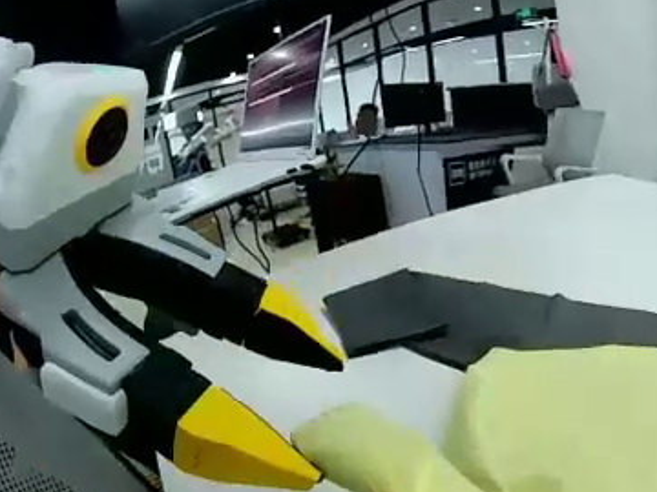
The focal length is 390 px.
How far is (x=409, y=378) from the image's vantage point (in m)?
0.27

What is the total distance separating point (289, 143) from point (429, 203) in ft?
5.71

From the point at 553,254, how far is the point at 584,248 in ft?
0.17

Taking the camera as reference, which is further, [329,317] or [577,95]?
[577,95]

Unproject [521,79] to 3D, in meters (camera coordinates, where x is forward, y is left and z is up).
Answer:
(3.134, -1.708, 1.710)

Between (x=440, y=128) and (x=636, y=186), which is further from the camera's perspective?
(x=440, y=128)

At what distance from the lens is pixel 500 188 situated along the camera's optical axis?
210.6 cm

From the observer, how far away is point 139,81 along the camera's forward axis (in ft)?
0.42

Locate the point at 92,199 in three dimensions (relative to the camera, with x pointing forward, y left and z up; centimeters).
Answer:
(13.0, 9.3, 2.3)

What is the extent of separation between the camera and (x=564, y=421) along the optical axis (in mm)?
183

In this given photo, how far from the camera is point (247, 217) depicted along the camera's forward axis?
14.178 ft

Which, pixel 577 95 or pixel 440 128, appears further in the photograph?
pixel 440 128

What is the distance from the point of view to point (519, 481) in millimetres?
154

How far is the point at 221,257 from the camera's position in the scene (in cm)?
17.6

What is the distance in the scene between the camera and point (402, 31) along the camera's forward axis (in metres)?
4.30

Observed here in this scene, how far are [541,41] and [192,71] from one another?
4839 mm

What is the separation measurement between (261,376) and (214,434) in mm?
223

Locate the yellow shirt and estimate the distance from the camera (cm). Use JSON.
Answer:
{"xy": [652, 478], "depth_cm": 12.2}
